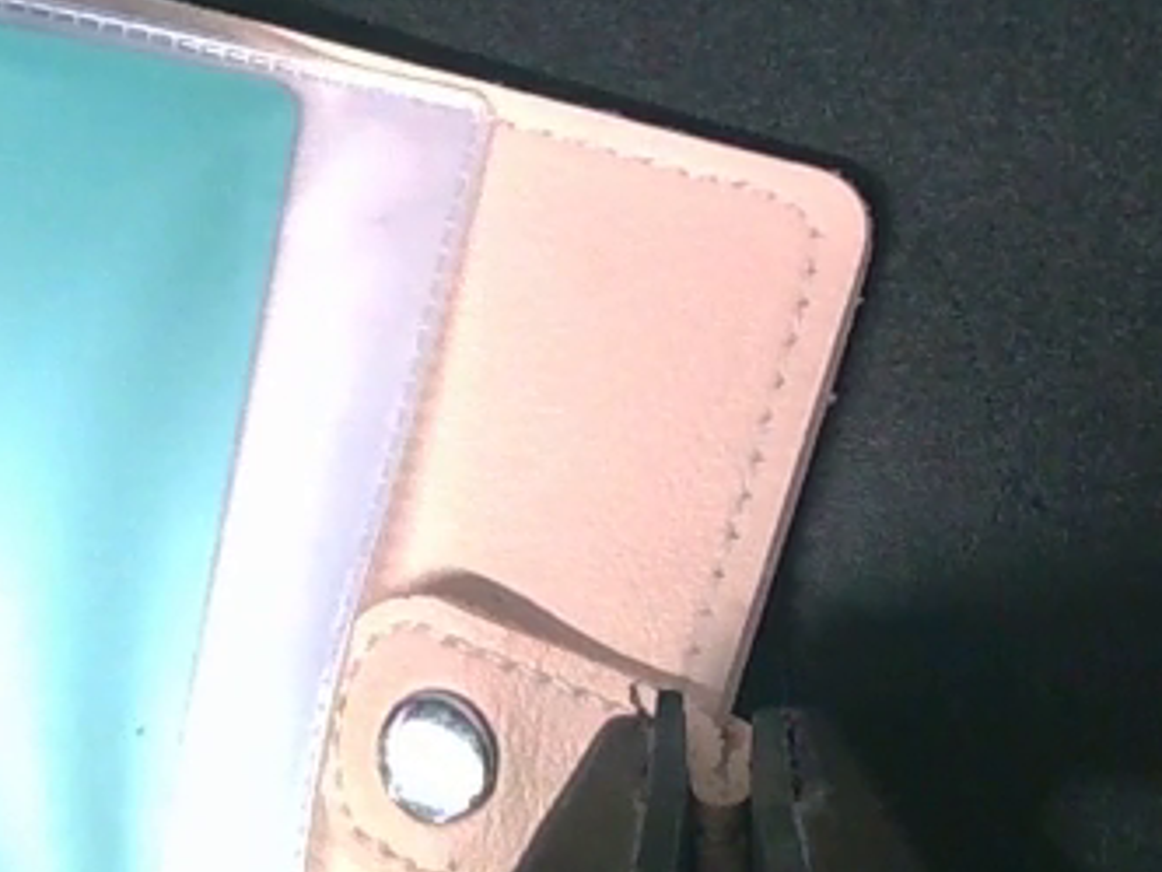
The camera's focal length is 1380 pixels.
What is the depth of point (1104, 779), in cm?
9.2
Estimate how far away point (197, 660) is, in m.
0.112
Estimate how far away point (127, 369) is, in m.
0.115
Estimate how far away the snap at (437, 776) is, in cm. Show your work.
Physical size ≈ 1.0 cm
Opposite edges: (437, 695), (437, 824)
Apparent size = 824 - 695 = 129 px
Depth = focal length × physical size / apparent size = 1380 × 1.0 / 129 = 10.7 cm
